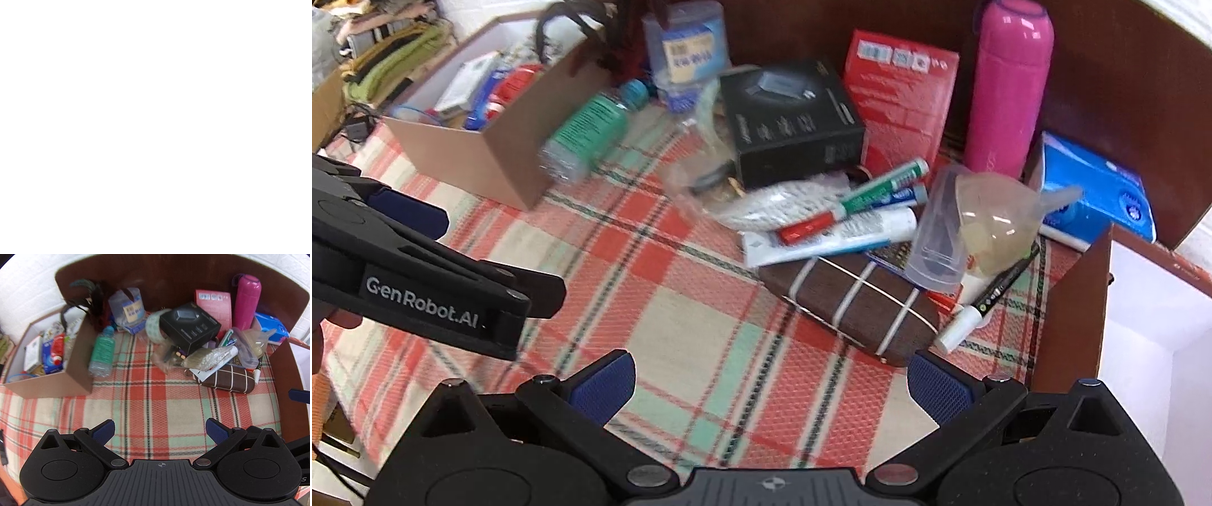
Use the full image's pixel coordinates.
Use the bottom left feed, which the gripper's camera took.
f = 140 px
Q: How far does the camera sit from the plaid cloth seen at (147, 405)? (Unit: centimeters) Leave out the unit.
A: 32.4
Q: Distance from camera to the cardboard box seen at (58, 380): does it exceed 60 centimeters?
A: nope
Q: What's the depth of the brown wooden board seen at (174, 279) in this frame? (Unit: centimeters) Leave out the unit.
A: 31.8
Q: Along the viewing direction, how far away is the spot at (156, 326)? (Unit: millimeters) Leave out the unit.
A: 317
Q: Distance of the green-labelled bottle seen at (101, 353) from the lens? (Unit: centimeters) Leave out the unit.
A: 31.6
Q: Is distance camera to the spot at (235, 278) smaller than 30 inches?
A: yep
